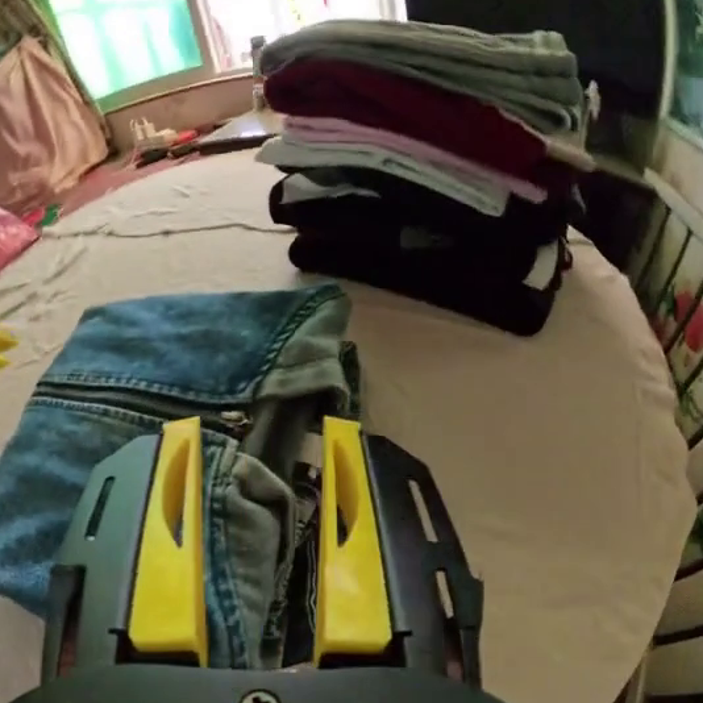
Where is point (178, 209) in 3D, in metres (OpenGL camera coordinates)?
(-0.329, 0.300, -0.672)

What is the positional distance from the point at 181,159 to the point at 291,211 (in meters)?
1.083

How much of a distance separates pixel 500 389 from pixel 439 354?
2.79 inches

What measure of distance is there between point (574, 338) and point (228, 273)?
1.471ft

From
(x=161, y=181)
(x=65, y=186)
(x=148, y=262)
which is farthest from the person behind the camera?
(x=65, y=186)

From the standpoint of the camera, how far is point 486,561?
0.244m

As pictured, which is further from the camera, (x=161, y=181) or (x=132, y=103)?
(x=132, y=103)

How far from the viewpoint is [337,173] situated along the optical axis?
0.387 metres

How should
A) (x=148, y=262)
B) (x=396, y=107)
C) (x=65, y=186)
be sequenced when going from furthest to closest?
(x=65, y=186) > (x=148, y=262) > (x=396, y=107)

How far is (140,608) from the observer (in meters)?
0.048

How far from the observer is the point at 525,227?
0.353 m

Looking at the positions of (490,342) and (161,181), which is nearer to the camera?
(490,342)

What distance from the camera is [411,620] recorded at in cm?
5.9

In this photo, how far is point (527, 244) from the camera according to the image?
14.32 inches

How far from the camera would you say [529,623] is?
211mm

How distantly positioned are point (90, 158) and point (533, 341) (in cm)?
198.8

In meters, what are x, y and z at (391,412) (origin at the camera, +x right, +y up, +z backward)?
(0.037, -0.054, -0.334)

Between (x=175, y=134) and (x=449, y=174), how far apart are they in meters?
1.441

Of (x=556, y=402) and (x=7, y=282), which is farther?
(x=7, y=282)

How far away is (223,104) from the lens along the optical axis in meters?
1.410

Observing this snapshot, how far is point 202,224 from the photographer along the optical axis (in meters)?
0.612

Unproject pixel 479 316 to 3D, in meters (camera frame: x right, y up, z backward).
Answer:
(0.145, 0.042, -0.417)

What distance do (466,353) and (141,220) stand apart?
2.163 feet
